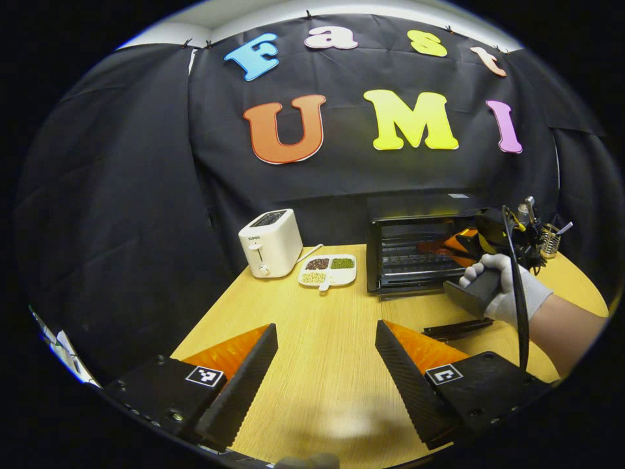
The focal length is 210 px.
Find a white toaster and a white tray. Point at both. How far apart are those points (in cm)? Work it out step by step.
White toaster: pixel (270, 236), depth ≈ 49.8 cm
White tray: pixel (337, 275), depth ≈ 51.9 cm
Gap in the image plane ≈ 20.0 cm
Depth gap = 51.9 - 49.8 = 2.1 cm
Distance = √(gap in the image plane² + depth gap²) = √(20.0² + 2.1²) = 20.1 cm
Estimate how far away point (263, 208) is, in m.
0.721
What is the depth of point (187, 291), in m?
0.625
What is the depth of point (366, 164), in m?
0.655
